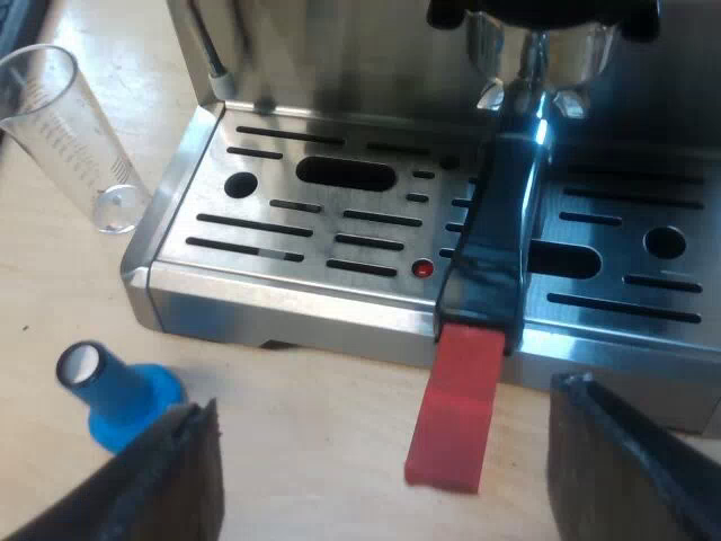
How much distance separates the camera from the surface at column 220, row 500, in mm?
120 mm.
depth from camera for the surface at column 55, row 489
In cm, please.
It's roughly 36.7 cm from the lens.
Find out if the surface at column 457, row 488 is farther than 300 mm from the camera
No
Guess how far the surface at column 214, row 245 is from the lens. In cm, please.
I'd say 36.7 cm.
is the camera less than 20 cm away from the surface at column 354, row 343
No
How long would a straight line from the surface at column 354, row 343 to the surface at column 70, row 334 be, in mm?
183 mm
